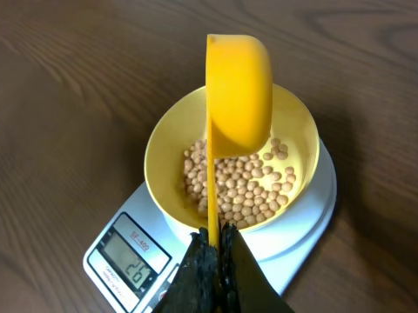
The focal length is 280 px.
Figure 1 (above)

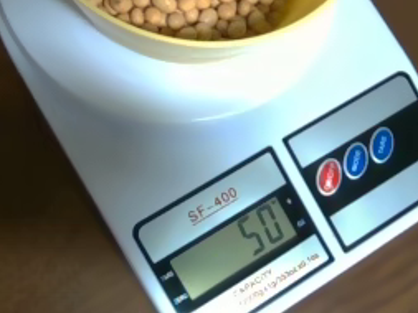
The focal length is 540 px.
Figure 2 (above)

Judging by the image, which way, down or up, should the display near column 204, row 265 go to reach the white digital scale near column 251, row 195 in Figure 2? up
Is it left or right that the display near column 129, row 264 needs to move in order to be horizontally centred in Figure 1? right
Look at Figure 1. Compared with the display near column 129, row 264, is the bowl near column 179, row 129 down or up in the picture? up
